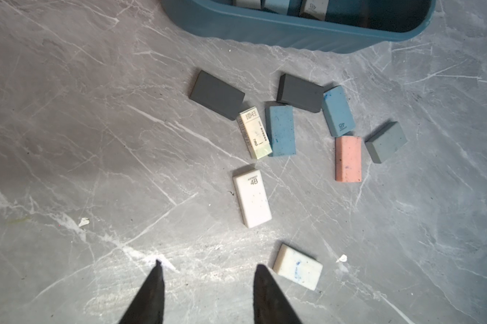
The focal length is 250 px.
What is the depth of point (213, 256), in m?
0.21
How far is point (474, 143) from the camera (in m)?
0.32
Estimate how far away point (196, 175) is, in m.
0.21
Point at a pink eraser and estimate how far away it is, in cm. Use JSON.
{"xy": [348, 144], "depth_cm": 24.9}
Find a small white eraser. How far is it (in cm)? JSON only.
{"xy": [295, 266], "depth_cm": 22.6}
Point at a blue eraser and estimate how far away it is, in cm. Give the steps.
Pixel: (336, 109)
Edge pixels: (329, 90), (344, 134)
Size in the image = √((344 − 329)² + (134 − 90)²) = 46 px
True size ≈ 4.4 cm
Distance from the camera = focal length × true size / size in the image = 250 × 4.4 / 46 = 23.9 cm
